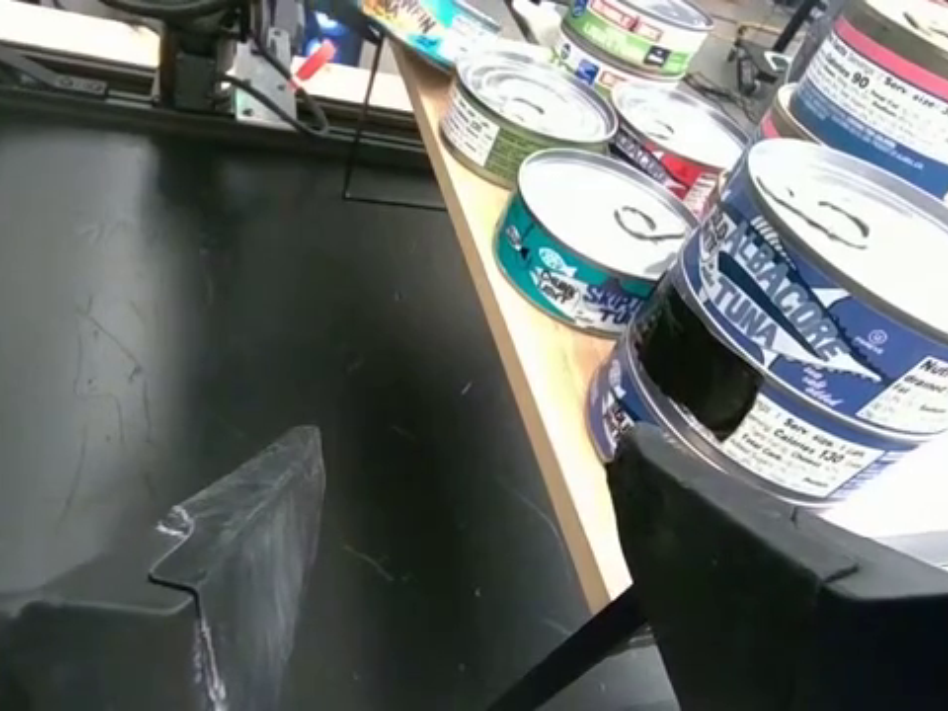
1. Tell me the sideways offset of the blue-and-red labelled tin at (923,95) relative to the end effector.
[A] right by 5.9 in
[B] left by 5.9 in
[A]
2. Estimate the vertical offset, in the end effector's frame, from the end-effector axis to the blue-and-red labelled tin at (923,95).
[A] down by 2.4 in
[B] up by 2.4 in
[B]
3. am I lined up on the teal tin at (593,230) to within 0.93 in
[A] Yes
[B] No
[B]
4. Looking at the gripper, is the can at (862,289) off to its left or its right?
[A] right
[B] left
[A]
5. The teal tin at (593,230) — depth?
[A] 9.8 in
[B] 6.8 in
[A]
